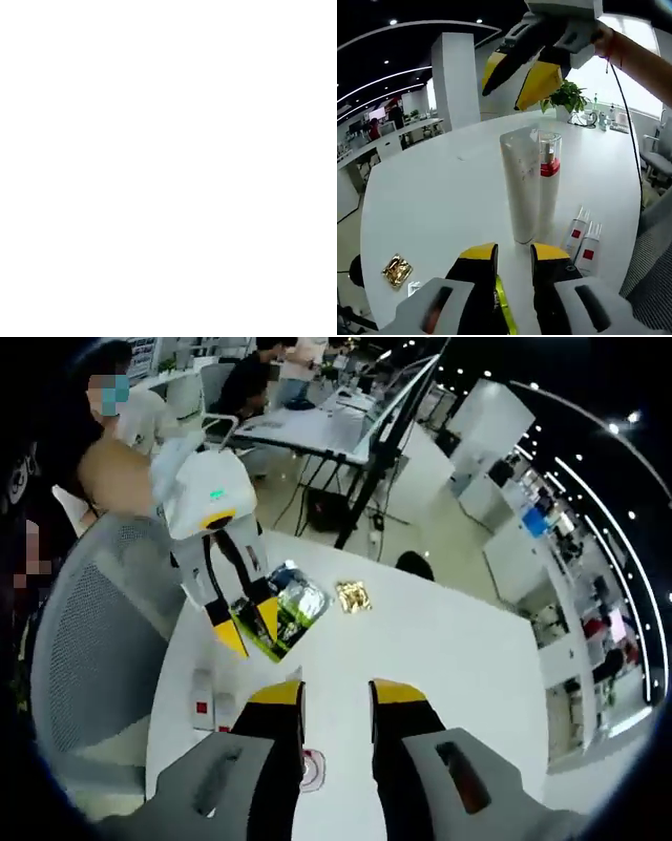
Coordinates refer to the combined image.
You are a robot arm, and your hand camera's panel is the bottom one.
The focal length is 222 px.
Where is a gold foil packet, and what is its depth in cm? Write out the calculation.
Position in the image: (353, 596)
Endpoints: (350, 580), (356, 613)
Apparent size = sqrt((356 - 350)^2 + (613 - 580)^2) = 34 px
Actual size: about 6.7 cm
Distance = focal length * actual size / apparent size = 222 * 6.7 / 34 = 43.7 cm
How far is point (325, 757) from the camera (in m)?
0.253
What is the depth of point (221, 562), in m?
0.366
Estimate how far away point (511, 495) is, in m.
2.177
